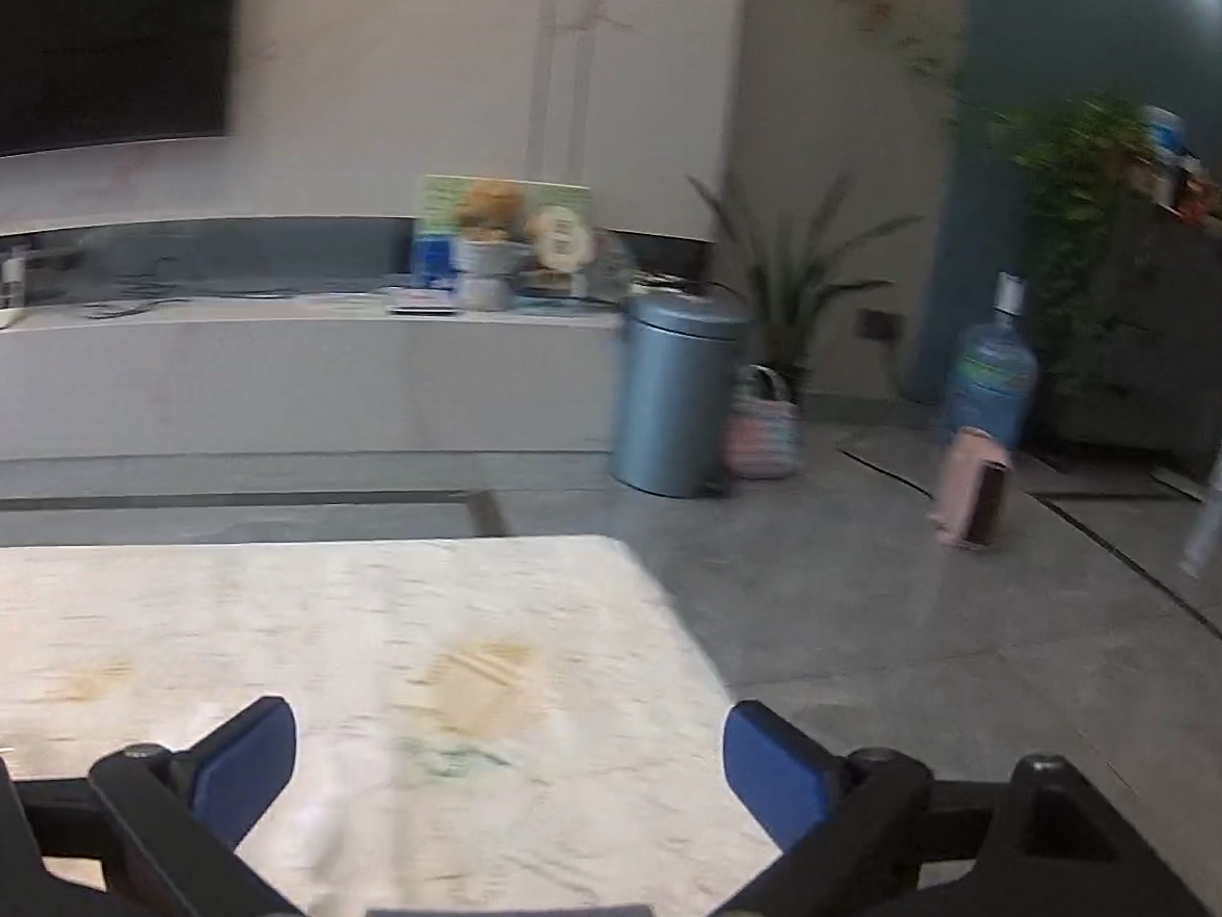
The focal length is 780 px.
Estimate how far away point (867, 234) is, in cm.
185.2
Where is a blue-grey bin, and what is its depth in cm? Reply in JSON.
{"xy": [681, 395], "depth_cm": 146.8}
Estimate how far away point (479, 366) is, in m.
1.578
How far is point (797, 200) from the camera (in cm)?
175.9
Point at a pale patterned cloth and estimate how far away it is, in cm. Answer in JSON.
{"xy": [483, 644], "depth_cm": 41.4}
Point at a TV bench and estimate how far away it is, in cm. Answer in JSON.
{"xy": [159, 363], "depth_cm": 143.1}
